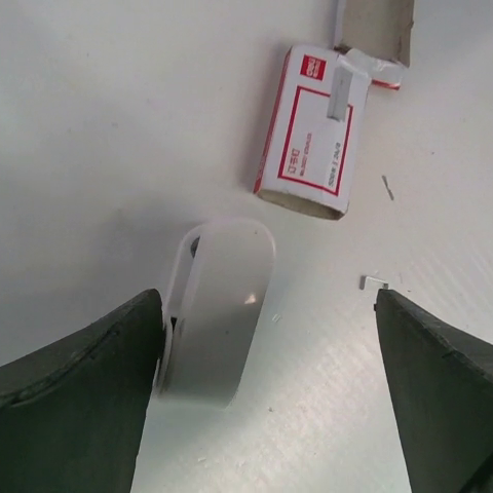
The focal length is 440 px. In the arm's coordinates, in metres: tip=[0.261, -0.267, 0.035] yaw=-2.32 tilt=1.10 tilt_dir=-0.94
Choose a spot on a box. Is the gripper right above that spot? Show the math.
Box: pixel (328, 76)
Going straight down, the gripper lands at: (244, 306)
Gap right in the image ~ 0.030 m
Gap up in the image ~ 0.096 m
Image right, in the arm's axes = (cos(yaw), sin(yaw)) = (cos(-2.32), sin(-2.32)) = (-0.681, -0.732)
Image up, in the arm's axes = (-sin(yaw), cos(yaw)) = (0.732, -0.681)
Move = gap right * image right + gap up * image up = 0.030 * (-0.681, -0.732) + 0.096 * (0.732, -0.681) = (0.050, -0.087) m
Target = tip + move = (0.261, -0.267) + (0.050, -0.087) = (0.311, -0.354) m
Distance to move = sqrt(0.050**2 + (-0.087)**2) = 0.100 m
Lined up (within 0.02 m)? 0.100 >= 0.02, so no
